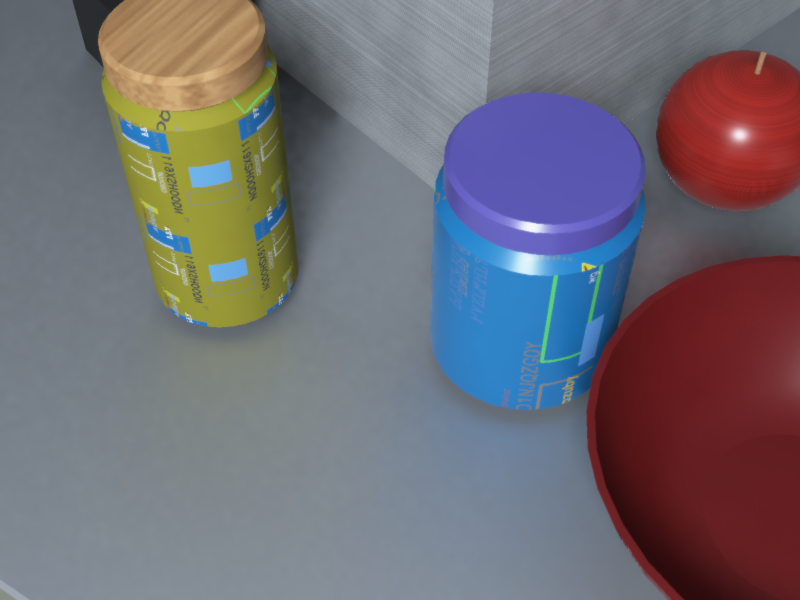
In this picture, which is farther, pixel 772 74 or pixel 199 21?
pixel 772 74

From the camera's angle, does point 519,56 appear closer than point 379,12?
Yes

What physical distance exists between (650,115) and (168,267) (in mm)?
261

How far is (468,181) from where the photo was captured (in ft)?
1.24

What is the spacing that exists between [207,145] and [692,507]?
222mm

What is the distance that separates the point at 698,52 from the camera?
1.851 ft

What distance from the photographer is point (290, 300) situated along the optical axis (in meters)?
0.48

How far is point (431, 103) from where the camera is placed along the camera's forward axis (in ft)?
1.61

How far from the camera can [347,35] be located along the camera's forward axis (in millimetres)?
515

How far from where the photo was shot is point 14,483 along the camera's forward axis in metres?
0.43

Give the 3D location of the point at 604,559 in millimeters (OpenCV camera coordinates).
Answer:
(75, 95, 407)

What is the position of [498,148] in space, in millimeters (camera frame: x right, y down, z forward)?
(34, -53, 389)

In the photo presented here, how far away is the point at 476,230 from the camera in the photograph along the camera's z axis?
1.245ft

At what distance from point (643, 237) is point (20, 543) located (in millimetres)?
295

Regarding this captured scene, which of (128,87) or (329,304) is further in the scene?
(329,304)

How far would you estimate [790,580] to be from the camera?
0.40 meters

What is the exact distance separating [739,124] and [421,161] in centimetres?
14.4
